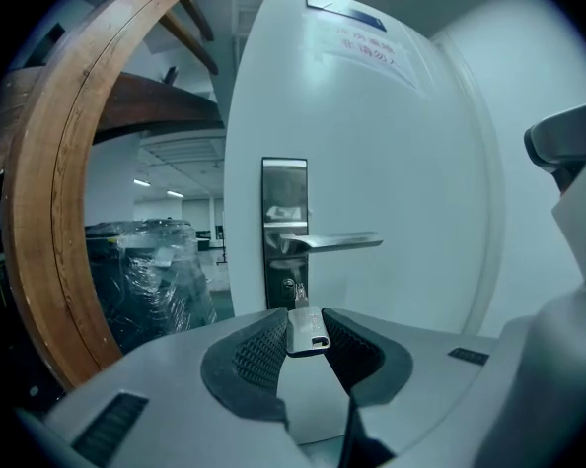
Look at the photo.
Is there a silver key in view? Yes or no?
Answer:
yes
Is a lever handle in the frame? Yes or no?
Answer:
yes
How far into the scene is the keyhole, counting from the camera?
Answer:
~0.214 m
